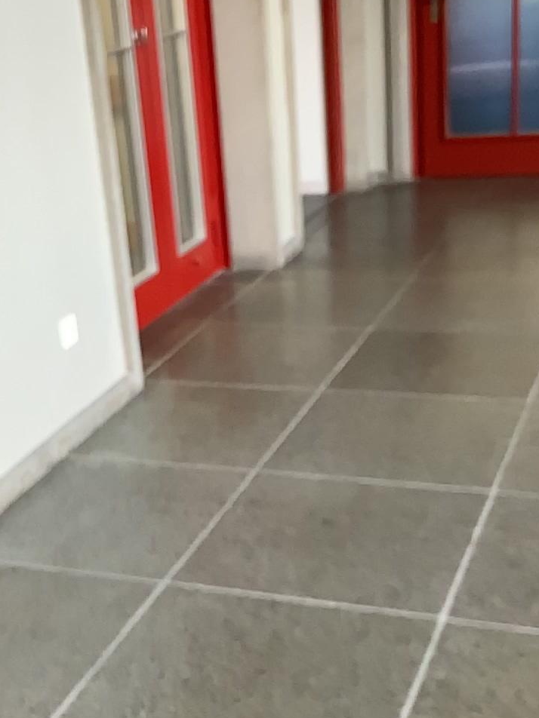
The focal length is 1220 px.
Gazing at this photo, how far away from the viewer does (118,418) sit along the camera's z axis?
406 cm

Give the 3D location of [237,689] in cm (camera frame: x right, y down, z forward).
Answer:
(-7, 70, 253)

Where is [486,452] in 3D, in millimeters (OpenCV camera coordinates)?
(636, 275, 3602)

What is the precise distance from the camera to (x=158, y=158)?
5.04 meters

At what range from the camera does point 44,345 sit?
374 centimetres

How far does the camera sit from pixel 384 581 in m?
2.92

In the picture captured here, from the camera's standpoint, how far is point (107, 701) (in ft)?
8.25

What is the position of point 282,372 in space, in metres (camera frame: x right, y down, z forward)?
(0.05, 0.05, 4.35)

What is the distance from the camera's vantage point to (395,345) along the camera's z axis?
4.56 meters

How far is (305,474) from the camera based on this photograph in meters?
3.53

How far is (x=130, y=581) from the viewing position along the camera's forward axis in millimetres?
3004

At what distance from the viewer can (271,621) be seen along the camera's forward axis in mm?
2782
